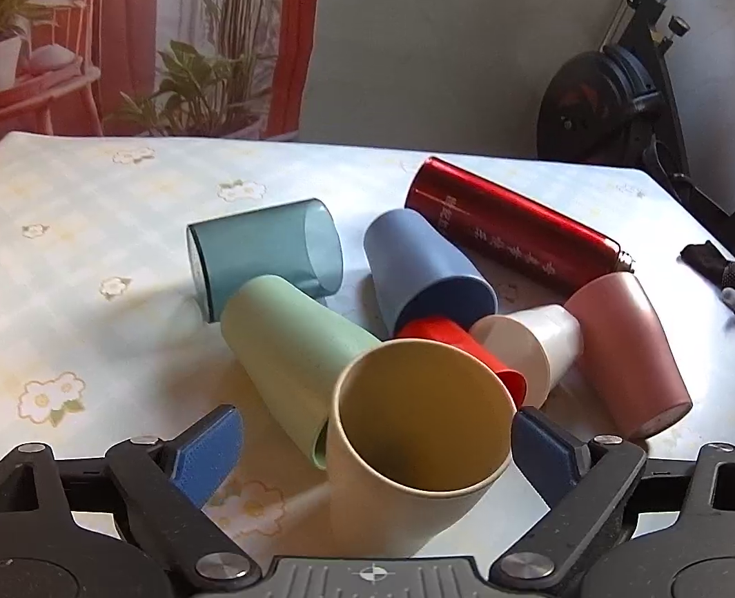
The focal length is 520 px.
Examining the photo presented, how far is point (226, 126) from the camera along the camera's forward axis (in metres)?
1.057

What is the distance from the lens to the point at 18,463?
3.18 inches

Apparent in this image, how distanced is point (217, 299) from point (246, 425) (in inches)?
3.13

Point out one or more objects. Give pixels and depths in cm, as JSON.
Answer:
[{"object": "pink cup", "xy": [633, 350], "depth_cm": 31.1}, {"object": "counter", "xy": [40, 295], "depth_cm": 32.6}, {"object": "teal cup", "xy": [264, 257], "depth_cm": 32.0}, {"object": "yellow cup", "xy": [419, 440], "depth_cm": 23.2}, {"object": "white cup", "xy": [537, 340], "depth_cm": 29.0}, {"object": "blue cup", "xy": [426, 274], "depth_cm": 31.0}]

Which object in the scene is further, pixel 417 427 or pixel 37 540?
pixel 417 427

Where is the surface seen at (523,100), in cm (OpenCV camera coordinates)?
(52.1, -66.4, 158.6)

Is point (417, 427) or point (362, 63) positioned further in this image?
point (362, 63)

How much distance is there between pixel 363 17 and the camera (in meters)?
1.331

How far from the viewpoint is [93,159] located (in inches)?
18.61

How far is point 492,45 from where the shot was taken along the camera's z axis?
1.446 meters

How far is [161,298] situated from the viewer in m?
0.349

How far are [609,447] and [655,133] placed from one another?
128.0cm

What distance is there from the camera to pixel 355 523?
0.655 ft

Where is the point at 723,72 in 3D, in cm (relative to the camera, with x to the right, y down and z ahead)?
(98.3, -62.2, 107.4)

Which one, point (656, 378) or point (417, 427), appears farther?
point (656, 378)

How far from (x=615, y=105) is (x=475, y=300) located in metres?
1.162

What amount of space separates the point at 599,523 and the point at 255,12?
108.7 centimetres

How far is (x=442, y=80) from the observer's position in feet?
4.950
